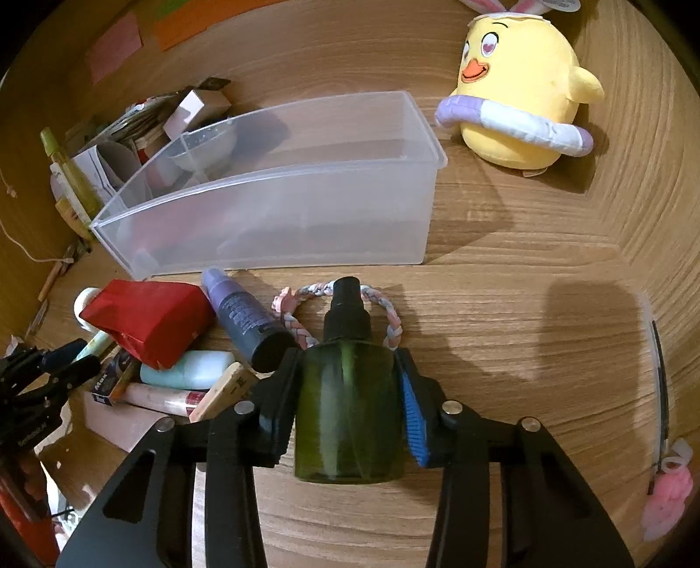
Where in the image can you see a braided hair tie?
[394,324]

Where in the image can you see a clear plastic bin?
(281, 206)

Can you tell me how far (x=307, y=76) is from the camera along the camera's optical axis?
0.887 ft

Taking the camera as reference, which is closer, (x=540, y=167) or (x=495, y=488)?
(x=495, y=488)

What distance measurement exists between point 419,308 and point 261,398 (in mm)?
100

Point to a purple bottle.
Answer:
(246, 315)

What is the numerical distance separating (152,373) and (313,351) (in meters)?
0.114

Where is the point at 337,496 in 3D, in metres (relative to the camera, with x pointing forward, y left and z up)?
(0.094, 0.003, -0.092)

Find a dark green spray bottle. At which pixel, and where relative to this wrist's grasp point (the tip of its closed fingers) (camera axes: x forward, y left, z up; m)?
[348, 420], offset (-0.050, 0.000, -0.006)

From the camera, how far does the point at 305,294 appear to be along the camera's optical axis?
16.2 centimetres

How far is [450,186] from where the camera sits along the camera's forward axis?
0.217m

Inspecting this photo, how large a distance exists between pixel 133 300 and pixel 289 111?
0.719ft

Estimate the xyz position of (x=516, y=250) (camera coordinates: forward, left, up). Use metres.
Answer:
(0.163, -0.122, 0.028)

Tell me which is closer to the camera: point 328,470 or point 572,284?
point 328,470

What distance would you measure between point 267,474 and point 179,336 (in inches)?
3.56

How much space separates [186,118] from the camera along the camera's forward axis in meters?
0.249

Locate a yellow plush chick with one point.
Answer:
[521, 88]

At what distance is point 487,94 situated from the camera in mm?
159

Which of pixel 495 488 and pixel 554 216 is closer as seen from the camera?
pixel 495 488

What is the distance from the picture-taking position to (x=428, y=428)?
66mm

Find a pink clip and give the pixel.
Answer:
(670, 499)

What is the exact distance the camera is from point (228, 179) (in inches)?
4.82

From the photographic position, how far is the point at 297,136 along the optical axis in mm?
242
